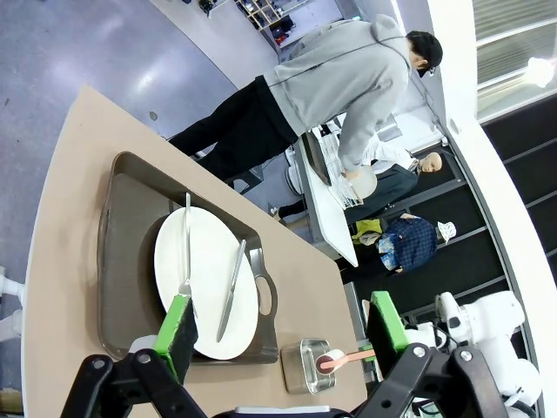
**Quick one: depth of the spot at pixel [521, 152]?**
344.5cm.

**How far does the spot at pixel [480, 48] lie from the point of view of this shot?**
295.2cm.

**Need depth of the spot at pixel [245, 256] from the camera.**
61.9cm.

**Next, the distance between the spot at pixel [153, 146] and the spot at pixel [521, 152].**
473.6cm.

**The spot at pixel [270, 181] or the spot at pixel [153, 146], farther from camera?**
The spot at pixel [270, 181].

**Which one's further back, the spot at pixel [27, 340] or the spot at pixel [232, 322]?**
The spot at pixel [232, 322].

